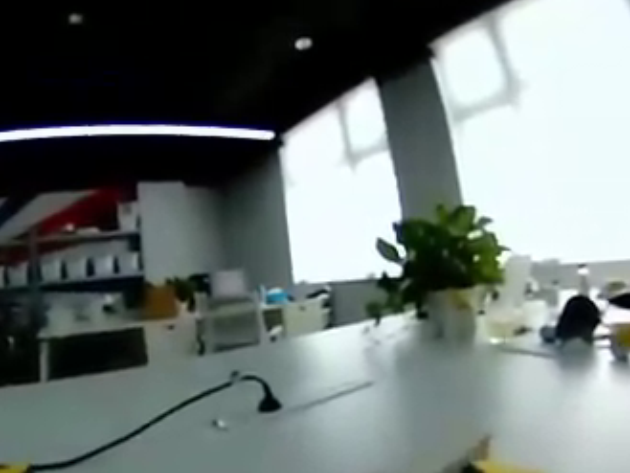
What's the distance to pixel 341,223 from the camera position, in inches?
about 158.7 inches
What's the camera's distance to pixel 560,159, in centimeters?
about 225.0 centimeters
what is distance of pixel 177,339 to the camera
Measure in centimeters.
about 279.9 centimeters
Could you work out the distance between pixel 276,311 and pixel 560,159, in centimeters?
about 249.9 centimeters
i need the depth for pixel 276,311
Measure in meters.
about 3.307 meters
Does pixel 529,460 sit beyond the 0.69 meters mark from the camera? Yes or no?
no
